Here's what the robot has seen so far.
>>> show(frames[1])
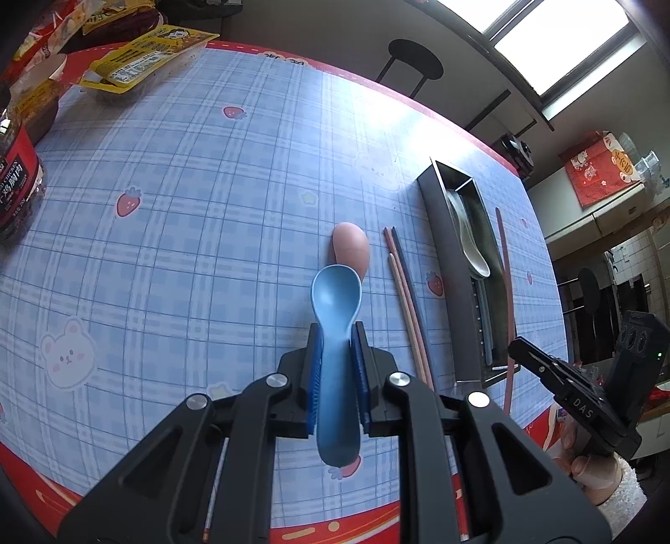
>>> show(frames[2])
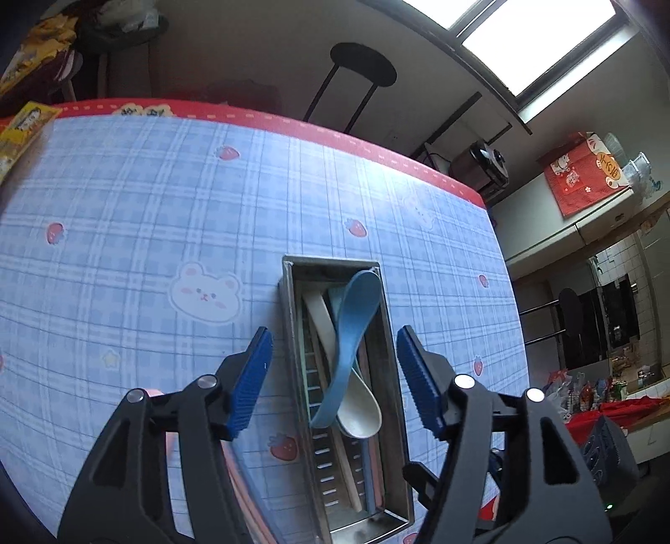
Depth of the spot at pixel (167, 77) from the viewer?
Around 65.3 centimetres.
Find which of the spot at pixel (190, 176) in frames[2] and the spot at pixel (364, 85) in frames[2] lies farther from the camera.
The spot at pixel (364, 85) in frames[2].
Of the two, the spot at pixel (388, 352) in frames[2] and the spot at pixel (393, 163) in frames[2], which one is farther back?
The spot at pixel (393, 163) in frames[2].
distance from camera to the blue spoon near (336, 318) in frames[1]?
Around 12.6 centimetres.
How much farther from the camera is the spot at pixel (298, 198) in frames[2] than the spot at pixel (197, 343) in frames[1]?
12.6 centimetres.
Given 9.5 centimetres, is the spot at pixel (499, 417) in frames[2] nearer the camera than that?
Yep.
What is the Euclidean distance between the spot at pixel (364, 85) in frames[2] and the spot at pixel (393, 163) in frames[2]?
Around 73.0 centimetres.
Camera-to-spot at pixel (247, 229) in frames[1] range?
Around 20.9 centimetres.
